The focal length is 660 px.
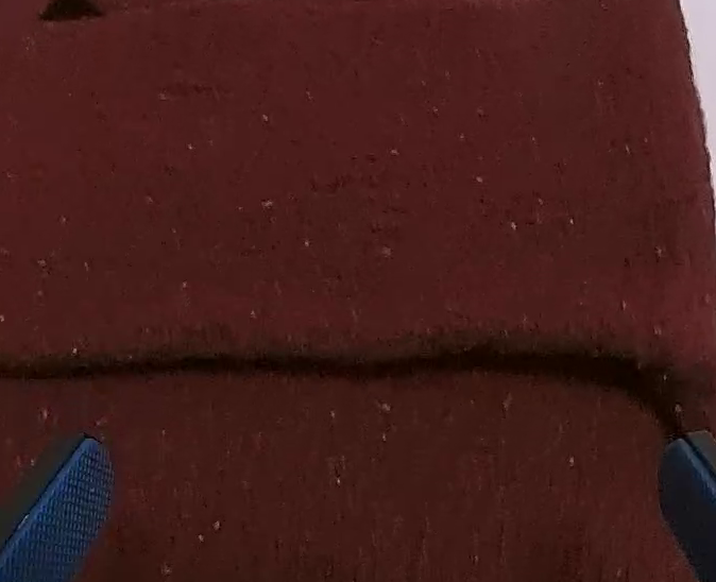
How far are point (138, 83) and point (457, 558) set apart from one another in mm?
192

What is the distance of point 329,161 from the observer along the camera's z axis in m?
0.207

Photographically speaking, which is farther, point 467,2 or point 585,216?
point 467,2

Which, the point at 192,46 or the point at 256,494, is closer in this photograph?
the point at 256,494

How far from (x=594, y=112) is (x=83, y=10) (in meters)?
0.215

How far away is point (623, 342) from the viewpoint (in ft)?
0.561

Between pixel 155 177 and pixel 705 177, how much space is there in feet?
0.594

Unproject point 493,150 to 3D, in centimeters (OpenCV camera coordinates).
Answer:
(4.4, -4.5, 20.5)

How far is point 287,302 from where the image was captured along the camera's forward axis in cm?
18.5

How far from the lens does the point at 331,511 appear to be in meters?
0.161

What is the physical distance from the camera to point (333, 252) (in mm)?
192

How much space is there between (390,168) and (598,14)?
107mm

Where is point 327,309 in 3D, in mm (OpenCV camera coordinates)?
(-9, 5, 184)

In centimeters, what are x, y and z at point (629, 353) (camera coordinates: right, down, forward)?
(7.5, 1.8, 17.1)

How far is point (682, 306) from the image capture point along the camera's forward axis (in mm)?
173

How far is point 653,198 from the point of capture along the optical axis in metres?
0.189

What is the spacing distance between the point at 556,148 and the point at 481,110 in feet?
0.095

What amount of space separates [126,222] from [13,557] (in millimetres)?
137

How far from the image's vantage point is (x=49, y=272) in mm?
190

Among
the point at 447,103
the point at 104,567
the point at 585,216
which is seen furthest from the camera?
the point at 447,103

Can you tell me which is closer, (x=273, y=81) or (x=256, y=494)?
(x=256, y=494)

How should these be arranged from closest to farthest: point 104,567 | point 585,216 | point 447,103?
point 104,567, point 585,216, point 447,103

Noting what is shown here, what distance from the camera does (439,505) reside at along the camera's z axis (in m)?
0.162
